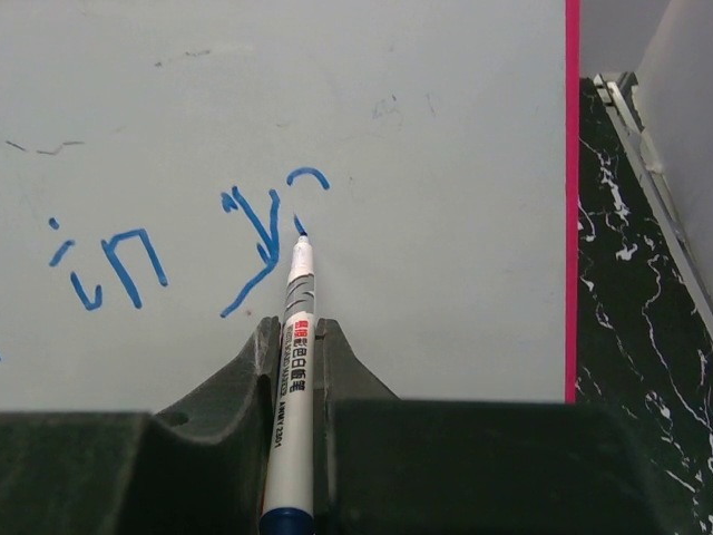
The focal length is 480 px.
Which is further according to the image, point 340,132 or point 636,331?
point 636,331

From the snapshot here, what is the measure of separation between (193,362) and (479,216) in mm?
138

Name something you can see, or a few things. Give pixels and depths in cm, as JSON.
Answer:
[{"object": "white marker", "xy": [293, 378], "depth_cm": 10.2}]

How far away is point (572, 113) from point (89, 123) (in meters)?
0.19

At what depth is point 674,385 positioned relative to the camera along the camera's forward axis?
1.149 feet

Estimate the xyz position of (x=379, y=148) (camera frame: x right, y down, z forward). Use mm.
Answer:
(9, -47, 191)

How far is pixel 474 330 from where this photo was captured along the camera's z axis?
0.23 metres

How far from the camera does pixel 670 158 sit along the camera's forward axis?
493 mm

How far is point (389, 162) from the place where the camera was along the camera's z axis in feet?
0.64

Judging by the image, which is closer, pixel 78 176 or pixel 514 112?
pixel 78 176

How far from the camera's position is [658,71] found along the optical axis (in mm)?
511

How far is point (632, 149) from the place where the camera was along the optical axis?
1.617 ft

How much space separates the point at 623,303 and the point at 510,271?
0.21 metres

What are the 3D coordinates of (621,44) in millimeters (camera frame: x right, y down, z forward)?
(276, -234, 521)

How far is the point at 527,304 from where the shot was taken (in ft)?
0.75

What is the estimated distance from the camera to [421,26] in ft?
0.59

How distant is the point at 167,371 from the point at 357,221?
0.341ft

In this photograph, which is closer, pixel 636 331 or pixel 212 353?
pixel 212 353
